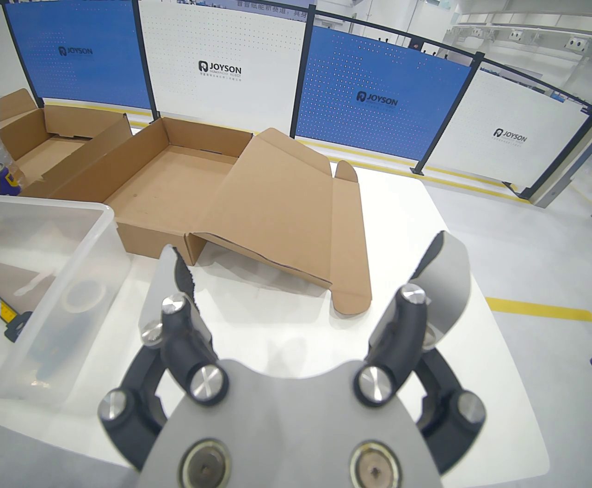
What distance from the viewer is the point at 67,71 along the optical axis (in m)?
2.03

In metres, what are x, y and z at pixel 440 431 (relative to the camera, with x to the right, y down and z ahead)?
(0.040, 0.055, 0.057)

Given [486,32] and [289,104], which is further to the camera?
[486,32]

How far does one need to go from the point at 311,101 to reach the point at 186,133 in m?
1.96

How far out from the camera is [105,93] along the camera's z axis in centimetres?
218.5

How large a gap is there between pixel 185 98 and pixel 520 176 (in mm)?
3698

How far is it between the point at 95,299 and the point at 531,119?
10.532 feet

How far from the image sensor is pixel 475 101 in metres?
1.91

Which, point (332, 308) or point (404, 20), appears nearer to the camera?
point (332, 308)

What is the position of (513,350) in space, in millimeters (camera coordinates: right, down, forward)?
(1169, 624, 1099)

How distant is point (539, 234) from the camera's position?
1905mm

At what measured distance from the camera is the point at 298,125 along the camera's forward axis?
2274mm

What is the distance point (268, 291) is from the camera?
0.31 metres

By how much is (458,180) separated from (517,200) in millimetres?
704

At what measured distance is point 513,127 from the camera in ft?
6.55

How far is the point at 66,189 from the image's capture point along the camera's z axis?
0.990ft

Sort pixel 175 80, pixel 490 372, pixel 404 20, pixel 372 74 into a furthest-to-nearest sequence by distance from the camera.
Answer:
1. pixel 404 20
2. pixel 175 80
3. pixel 372 74
4. pixel 490 372

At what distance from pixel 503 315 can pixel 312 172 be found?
60.87 inches

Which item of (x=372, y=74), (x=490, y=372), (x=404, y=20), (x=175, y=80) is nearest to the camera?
(x=490, y=372)

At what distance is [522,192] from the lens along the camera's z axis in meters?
2.48

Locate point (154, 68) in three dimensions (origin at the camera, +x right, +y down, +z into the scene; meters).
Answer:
(-1.350, -1.590, 2.002)

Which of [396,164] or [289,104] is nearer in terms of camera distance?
[289,104]

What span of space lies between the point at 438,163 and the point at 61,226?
114.94 inches
